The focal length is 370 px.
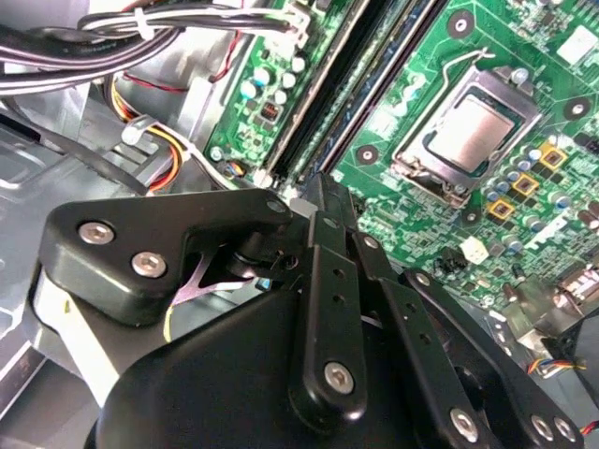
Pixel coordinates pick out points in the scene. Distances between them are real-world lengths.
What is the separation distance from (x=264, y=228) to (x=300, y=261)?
1.5 centimetres

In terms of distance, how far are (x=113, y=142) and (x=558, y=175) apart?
0.783 feet

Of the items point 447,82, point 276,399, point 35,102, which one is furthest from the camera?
point 447,82

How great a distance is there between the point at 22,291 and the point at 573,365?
0.243 m

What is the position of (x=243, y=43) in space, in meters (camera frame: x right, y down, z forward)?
(-0.028, -0.092, 0.190)

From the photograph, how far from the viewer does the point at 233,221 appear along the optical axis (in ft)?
0.337

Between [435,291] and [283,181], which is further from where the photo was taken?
[283,181]

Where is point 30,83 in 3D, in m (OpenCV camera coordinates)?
(-0.094, -0.049, 0.129)

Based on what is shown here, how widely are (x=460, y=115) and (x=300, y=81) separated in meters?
0.082

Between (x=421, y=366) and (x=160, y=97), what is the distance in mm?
202

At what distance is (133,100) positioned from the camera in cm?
21.7

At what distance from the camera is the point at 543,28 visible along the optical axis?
168 millimetres

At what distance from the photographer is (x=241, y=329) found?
74mm

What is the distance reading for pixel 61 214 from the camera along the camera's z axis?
0.245 feet

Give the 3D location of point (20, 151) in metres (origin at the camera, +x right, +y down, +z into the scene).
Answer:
(-0.161, -0.041, 0.212)

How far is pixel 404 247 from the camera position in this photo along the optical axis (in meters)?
0.238

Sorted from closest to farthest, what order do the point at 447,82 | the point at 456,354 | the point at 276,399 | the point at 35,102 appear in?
the point at 276,399, the point at 456,354, the point at 35,102, the point at 447,82

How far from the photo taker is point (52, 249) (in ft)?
0.230

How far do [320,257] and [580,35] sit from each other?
0.559ft

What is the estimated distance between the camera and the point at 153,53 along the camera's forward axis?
14.5 cm

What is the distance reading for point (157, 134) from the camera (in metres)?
0.188

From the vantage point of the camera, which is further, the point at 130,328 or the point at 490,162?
the point at 490,162

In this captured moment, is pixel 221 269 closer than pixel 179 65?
Yes
